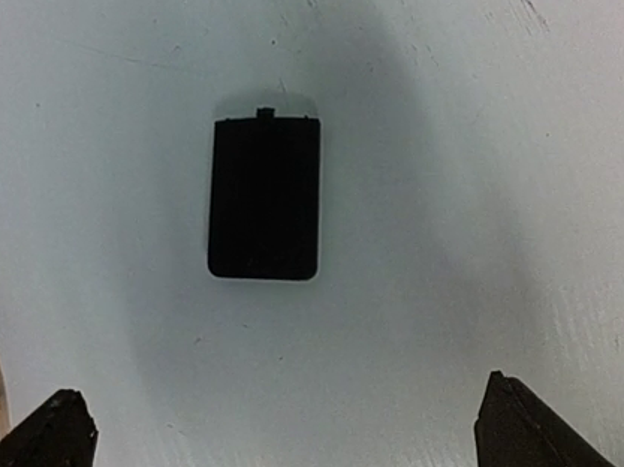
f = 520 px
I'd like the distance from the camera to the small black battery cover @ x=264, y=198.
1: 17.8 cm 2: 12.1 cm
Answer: 1
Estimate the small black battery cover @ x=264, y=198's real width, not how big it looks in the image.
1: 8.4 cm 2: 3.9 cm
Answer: 2
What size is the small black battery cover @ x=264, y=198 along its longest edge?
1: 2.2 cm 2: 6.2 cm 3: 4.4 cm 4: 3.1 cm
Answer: 2
